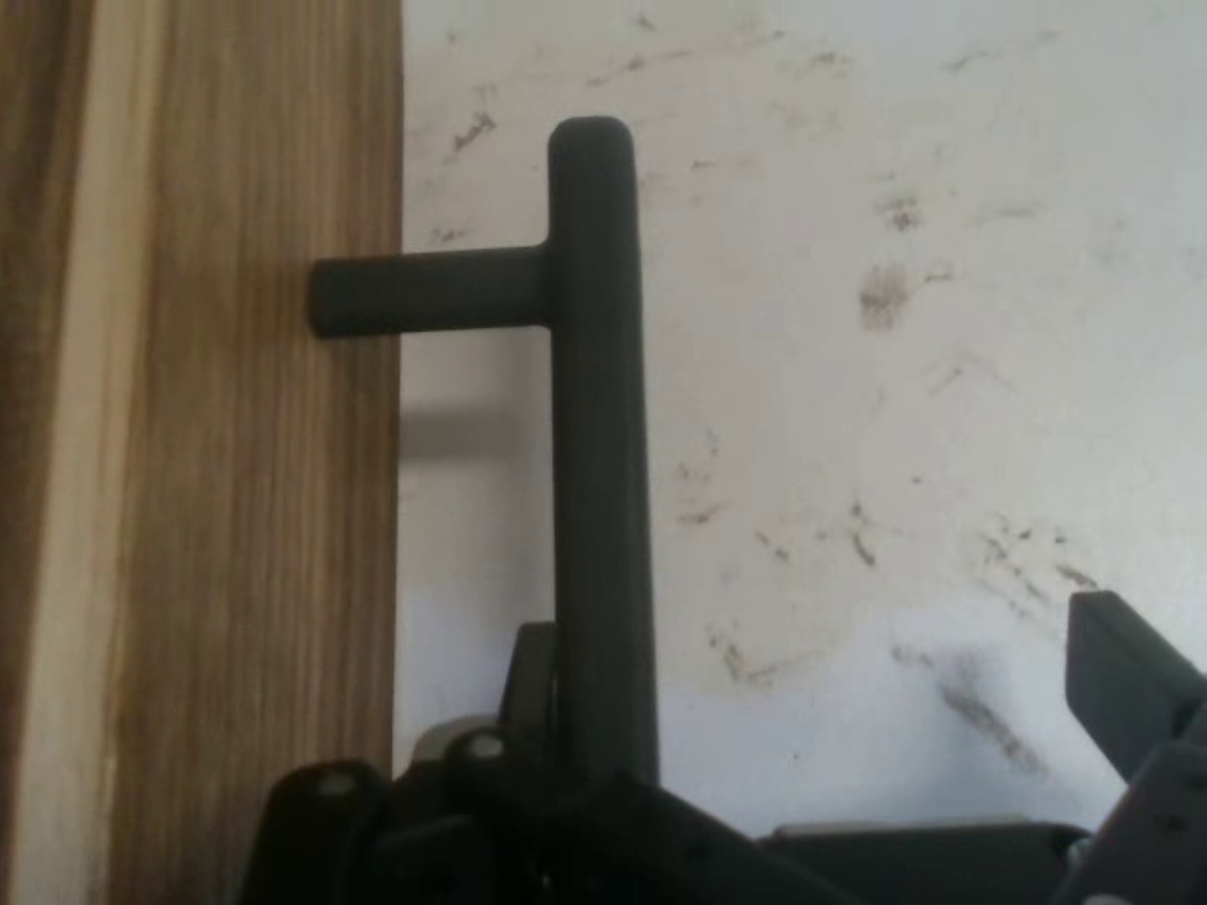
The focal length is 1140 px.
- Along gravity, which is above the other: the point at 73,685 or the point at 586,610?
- The point at 73,685
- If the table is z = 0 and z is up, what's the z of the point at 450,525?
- 0.0 cm
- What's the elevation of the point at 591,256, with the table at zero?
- 6.8 cm
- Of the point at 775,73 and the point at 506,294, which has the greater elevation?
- The point at 506,294
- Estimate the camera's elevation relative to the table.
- 23.9 cm
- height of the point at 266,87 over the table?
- 9.0 cm
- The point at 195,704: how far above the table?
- 10.0 cm
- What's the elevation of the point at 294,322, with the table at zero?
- 7.4 cm
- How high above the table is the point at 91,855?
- 12.0 cm
